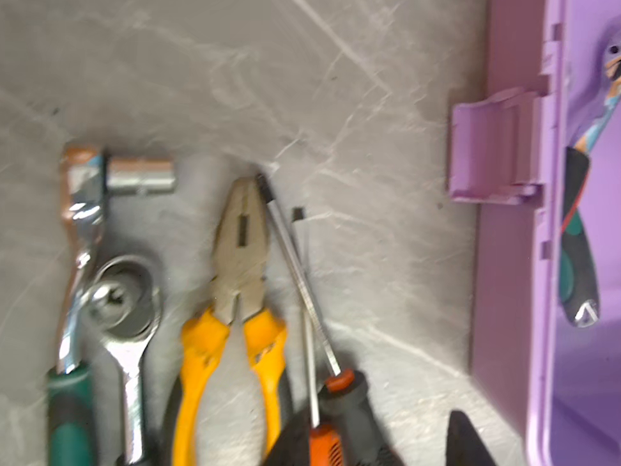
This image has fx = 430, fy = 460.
How far is it from the spot at [352, 62] over to the spot at [593, 132]? Report lengths in centimeters. Roughly is fine. 14
Am I right that the spot at [188, 450] is closer to the camera than the spot at [542, 416], or not? no
am i right that the spot at [593, 132] is further from camera than the spot at [542, 108] yes
What's the camera's distance to the spot at [18, 54]? Report lengths in centimeters. Roughly is fine. 21
Report the depth value at the spot at [85, 191]. Report lengths in centimeters. Roughly is fine. 19
I'd like the distance from the camera to the spot at [352, 62]. Report lengths in centimeters. Roughly is fine. 22
Tell me how far it is between the spot at [188, 450] and the spot at [85, 191]. Report lengths in centimeters. Roughly is fine. 11
